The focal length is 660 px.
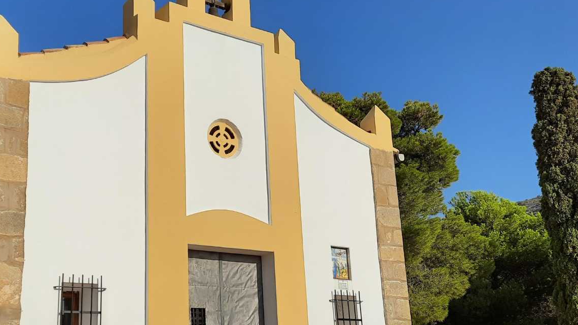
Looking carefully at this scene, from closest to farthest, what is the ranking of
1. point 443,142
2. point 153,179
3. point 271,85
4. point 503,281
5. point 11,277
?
point 11,277 < point 153,179 < point 271,85 < point 443,142 < point 503,281

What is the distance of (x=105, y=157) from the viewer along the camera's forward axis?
7.39 metres

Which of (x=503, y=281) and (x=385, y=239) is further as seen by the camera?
(x=503, y=281)

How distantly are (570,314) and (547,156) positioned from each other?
3.26m

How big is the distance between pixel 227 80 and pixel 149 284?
3035mm

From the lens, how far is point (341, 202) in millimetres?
9450

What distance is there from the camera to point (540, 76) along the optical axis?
48.6 feet

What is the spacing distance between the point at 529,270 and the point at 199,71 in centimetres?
1666

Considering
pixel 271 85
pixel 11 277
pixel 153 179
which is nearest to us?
pixel 11 277

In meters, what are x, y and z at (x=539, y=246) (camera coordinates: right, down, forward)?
(8.10, 2.76, 22.06)

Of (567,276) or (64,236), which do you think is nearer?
(64,236)

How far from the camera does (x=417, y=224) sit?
17.1 metres

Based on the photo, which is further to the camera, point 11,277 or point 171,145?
point 171,145

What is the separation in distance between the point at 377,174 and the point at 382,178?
0.31 feet

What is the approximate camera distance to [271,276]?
27.5 ft

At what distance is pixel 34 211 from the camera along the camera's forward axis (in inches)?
263

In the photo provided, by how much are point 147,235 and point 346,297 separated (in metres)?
3.03

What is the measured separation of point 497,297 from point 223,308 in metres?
14.1

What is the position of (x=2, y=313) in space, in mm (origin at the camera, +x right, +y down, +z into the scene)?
(-2774, 1457, 6138)

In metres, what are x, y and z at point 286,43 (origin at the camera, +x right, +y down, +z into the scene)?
(-0.05, -1.73, 9.73)

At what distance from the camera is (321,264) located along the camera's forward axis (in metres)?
8.89

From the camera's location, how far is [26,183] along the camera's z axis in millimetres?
6712

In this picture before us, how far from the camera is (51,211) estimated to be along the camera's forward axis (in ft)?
22.3
